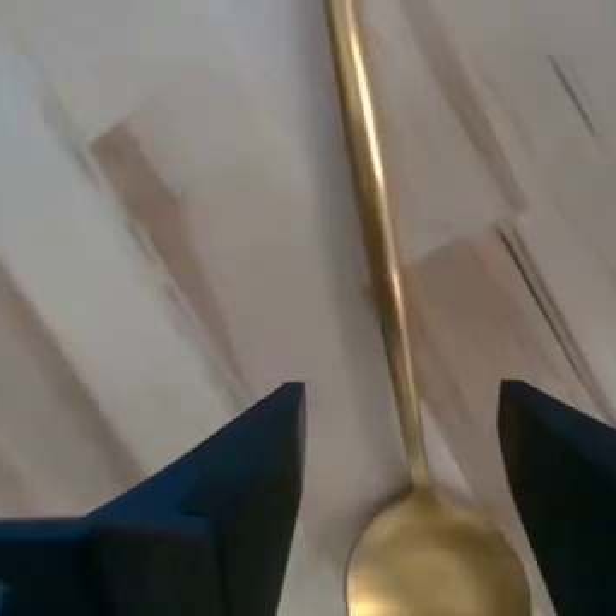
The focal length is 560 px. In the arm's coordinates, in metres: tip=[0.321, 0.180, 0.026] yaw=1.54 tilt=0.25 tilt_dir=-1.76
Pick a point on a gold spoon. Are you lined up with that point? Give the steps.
Gold spoon: at (389, 291)
Where the gripper would land: (431, 338)
Error right in the picture: about -0.011 m
Error up in the picture: about 0.012 m
Picture right, in the arm's axes = (cos(yaw), sin(yaw)) = (cos(1.54), sin(1.54)) = (0.031, 1.000)
Picture up, in the arm's axes = (-sin(yaw), cos(yaw)) = (-1.000, 0.031)
Move = error right * picture right + error up * picture up = -0.011 * (0.031, 1.000) + 0.012 * (-1.000, 0.031) = (-0.012, -0.011) m
Target = tip + move = (0.321, 0.180) + (-0.012, -0.011) = (0.309, 0.169) m
Distance to move = sqrt((-0.012)^2 + (-0.011)^2) = 0.016 m
Lined up (within 0.02 m)? 0.016 < 0.02, so yes
